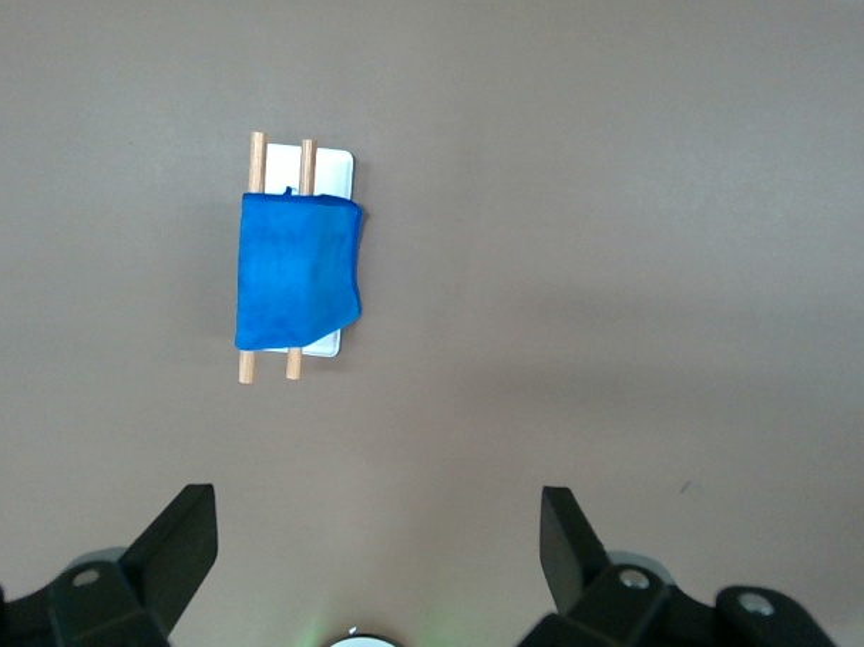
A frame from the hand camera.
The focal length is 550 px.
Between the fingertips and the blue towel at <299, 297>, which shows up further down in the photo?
the fingertips

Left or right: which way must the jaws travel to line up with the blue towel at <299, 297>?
left

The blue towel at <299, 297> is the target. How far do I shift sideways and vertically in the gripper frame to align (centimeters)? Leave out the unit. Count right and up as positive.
[-10.3, 4.2]

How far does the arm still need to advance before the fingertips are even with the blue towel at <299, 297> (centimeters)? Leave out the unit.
39.0

